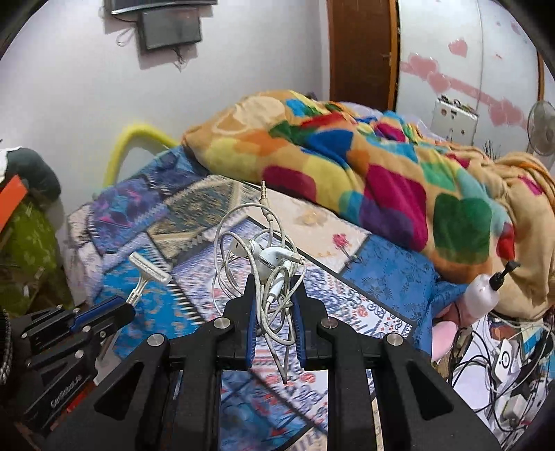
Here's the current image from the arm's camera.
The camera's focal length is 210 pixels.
i need the depth for the point at column 304, row 90
[inches] Reply in plain English.
About 81.5 inches from the camera.

is the camera less than 20 inches away from the point at column 159, row 244
Yes.

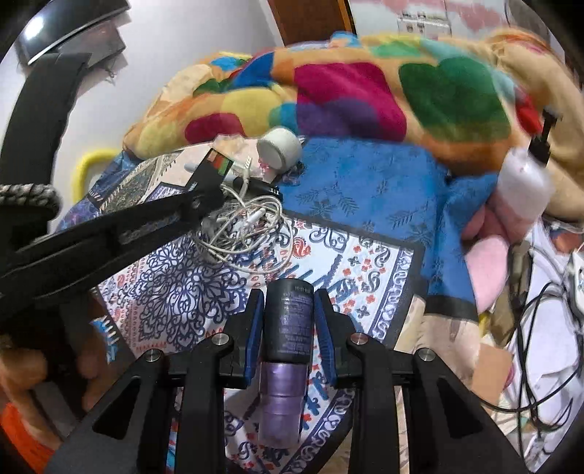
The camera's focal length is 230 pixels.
i need the depth for the point at column 359, row 404
[inches] Reply in plain English.
About 1.9 inches from the camera.

is the camera less than 3 inches away from the point at column 449, row 293
No.

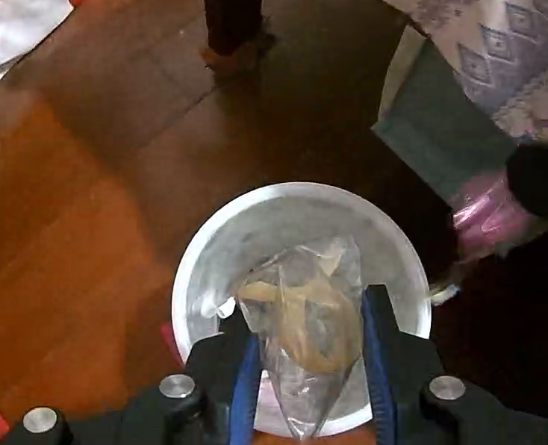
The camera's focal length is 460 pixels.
i need the depth for the point at column 416, row 60
[inches] Reply in plain English.
About 17.4 inches from the camera.

is the camera less than 40 inches away from the point at column 54, row 198
Yes.

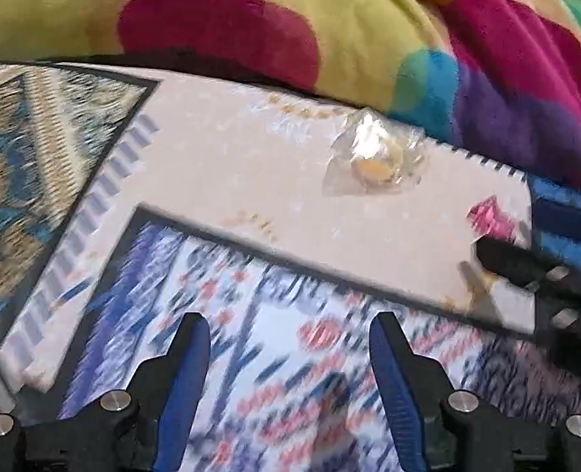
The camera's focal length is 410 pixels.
i need the depth for the point at column 51, row 267
[inches] Reply in plain English.
About 5.7 inches from the camera.

is the camera less than 6 inches away from the point at column 193, row 319
Yes.

